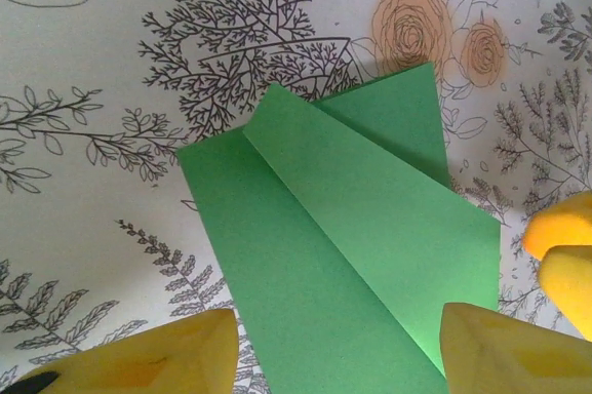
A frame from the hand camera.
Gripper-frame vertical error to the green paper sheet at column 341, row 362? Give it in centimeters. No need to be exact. down by 5
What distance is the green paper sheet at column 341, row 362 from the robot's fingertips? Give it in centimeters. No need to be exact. 6
